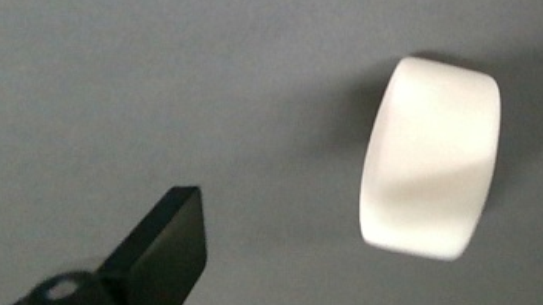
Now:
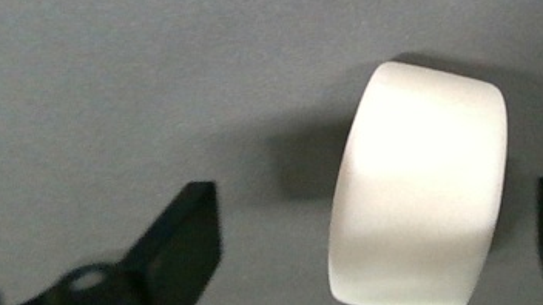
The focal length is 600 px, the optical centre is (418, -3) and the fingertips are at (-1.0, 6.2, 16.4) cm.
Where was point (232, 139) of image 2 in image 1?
[268, 111]
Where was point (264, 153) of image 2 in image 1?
[298, 121]
